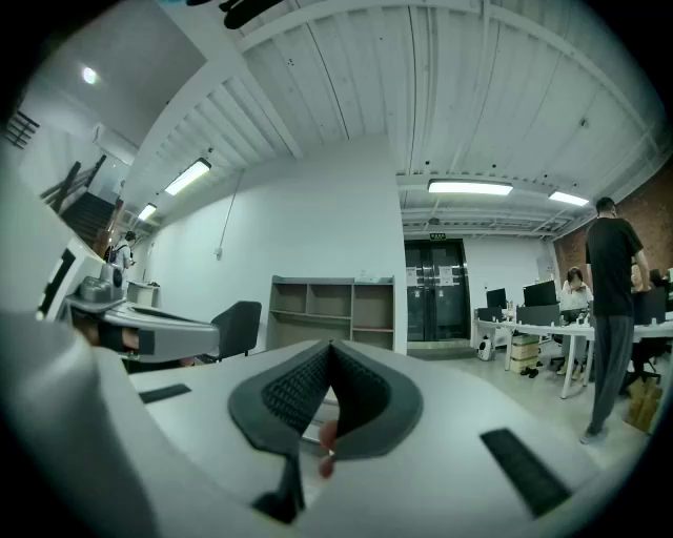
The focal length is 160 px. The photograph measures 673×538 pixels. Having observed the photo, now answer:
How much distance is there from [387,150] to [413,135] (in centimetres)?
47.8

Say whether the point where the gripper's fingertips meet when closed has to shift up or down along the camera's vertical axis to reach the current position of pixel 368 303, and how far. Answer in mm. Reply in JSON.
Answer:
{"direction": "down", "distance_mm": 201}

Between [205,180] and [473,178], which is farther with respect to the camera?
[205,180]

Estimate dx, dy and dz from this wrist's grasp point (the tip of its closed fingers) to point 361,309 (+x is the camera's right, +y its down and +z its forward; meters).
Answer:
(0.181, 0.245, 0.942)

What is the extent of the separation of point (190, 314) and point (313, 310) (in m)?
1.843

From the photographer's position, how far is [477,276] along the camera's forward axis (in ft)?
9.201

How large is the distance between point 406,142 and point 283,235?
1.740 m

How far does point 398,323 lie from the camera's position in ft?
3.132

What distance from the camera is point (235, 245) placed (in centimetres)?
158.3

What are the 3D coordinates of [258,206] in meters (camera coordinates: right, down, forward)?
(-0.871, -0.669, 1.616)

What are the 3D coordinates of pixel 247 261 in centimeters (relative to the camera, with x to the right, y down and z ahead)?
(-88.2, -4.7, 146.6)

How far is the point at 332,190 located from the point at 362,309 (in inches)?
41.38

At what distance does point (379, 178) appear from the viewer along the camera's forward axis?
1.260 meters

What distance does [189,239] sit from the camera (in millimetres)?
2007

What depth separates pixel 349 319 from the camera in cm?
105.5

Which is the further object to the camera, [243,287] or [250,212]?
[250,212]

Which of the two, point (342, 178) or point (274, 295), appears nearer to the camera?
point (274, 295)

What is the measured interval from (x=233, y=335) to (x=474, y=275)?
423.9 cm

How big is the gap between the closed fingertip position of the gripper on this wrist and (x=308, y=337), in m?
1.125

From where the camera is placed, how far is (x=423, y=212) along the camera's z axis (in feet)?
8.346

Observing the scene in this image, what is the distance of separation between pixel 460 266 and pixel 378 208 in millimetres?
3287

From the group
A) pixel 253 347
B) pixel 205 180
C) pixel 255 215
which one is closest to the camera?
pixel 253 347

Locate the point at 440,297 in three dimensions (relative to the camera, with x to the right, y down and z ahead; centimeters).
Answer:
(236.9, 73.0, 317.3)

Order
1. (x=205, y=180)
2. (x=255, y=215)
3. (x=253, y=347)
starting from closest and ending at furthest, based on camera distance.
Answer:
(x=253, y=347) < (x=255, y=215) < (x=205, y=180)

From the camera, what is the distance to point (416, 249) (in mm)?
3574

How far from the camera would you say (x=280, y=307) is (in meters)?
1.202

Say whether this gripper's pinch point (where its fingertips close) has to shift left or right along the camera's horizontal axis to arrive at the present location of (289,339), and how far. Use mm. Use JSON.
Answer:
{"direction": "left", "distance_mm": 351}
